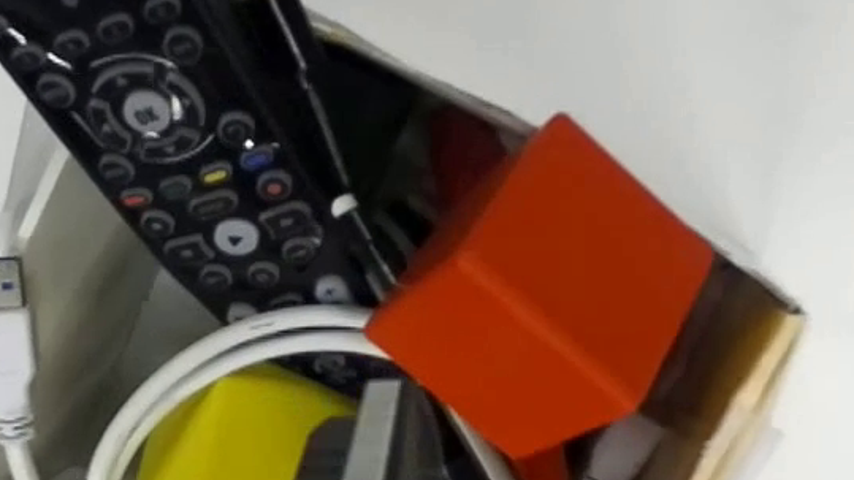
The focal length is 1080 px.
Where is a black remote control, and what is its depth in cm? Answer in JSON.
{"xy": [110, 24], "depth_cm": 22.4}
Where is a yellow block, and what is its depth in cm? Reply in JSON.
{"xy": [224, 452], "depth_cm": 27.1}
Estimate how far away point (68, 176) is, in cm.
26.9
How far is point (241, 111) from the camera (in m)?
0.242
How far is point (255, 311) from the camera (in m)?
0.284
